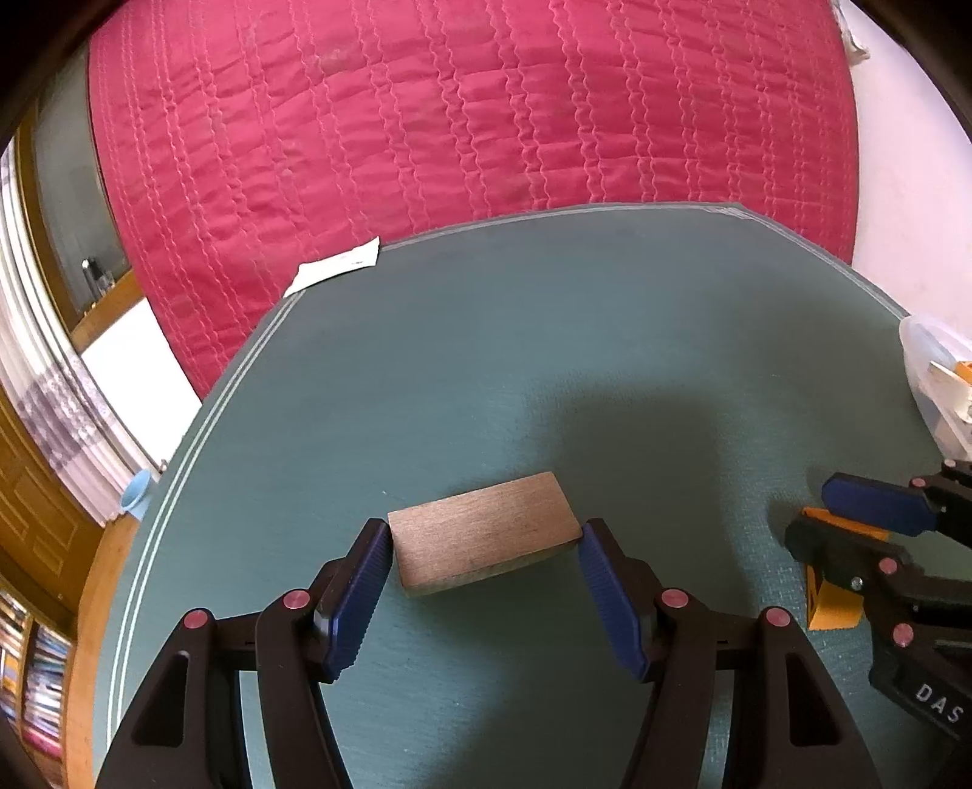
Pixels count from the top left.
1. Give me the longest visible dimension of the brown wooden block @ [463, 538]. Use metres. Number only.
0.058
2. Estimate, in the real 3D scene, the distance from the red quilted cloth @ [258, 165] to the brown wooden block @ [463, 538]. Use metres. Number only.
0.687
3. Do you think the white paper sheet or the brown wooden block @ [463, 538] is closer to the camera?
brown wooden block
